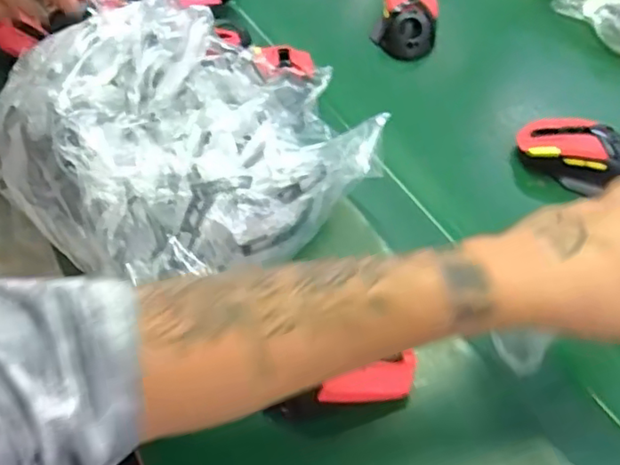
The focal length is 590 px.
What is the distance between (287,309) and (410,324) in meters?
0.07

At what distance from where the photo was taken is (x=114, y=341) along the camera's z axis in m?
0.30

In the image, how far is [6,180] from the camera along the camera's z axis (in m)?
0.48

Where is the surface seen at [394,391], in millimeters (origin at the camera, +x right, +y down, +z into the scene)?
(60, 113, 418)

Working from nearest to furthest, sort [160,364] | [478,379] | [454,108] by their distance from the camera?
[160,364], [478,379], [454,108]

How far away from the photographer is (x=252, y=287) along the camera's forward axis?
325 mm

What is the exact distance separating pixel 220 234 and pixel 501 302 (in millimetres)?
199

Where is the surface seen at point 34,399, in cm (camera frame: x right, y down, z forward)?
(-12.3, 7.5, 26.8)

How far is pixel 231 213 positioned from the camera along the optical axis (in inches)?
16.09

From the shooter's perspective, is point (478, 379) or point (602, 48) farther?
point (602, 48)

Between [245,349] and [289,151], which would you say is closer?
[245,349]

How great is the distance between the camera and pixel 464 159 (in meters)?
1.09

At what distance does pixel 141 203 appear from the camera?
16.07 inches

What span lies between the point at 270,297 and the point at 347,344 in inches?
1.90

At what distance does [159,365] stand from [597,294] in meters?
0.23

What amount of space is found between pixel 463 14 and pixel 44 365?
917 millimetres

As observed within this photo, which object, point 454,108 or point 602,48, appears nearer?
point 602,48

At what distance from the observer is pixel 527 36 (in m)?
0.93

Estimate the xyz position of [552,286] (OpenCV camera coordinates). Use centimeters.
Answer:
(12.9, 2.9, 31.2)

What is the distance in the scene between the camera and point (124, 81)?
48.8 centimetres

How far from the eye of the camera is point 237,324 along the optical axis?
0.31m

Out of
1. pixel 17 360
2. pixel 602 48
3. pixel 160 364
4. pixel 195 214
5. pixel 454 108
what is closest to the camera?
pixel 17 360

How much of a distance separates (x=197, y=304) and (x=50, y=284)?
0.249 feet
